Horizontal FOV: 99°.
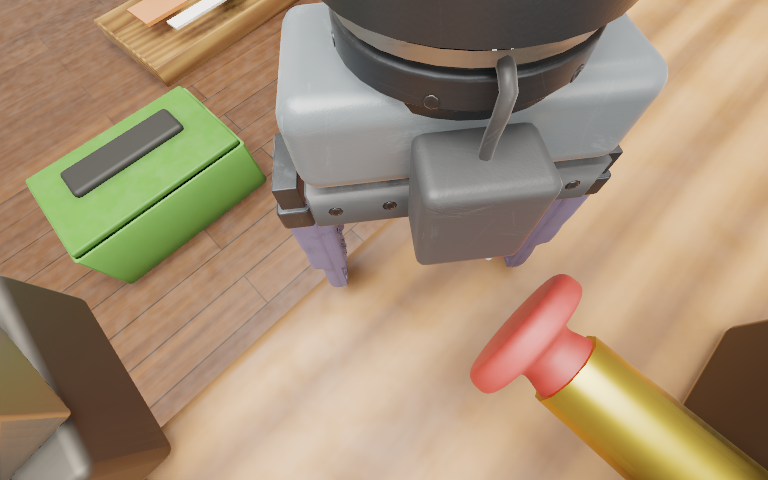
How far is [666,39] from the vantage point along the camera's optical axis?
0.288 m

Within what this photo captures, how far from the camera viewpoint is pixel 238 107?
4.507 feet

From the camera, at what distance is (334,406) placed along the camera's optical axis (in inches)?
7.10

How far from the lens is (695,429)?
0.307ft

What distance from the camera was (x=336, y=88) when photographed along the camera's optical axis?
0.246 feet

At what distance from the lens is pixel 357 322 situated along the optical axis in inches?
7.83

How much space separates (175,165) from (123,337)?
0.543m

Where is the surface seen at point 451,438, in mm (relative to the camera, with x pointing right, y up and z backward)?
(35, -104, -171)

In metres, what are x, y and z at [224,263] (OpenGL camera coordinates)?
(-0.524, -0.077, -1.076)

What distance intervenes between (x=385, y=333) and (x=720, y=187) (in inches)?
9.79

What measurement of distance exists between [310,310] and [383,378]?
2.36 inches

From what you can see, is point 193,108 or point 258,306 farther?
point 193,108

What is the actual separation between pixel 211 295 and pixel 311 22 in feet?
3.624

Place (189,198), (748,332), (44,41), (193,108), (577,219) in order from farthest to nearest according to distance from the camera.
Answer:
(44,41) → (193,108) → (189,198) → (577,219) → (748,332)

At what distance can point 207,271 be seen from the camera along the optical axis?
1.068 meters

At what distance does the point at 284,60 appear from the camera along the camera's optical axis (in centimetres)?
8.3

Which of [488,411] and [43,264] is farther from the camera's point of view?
[43,264]

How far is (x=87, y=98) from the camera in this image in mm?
1446

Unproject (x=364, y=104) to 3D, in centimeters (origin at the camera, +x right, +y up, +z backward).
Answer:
(-0.4, 3.1, -7.4)

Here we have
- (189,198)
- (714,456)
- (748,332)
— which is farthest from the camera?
(189,198)

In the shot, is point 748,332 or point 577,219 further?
point 577,219

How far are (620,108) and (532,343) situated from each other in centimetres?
6.6

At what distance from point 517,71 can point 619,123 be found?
1.68 inches
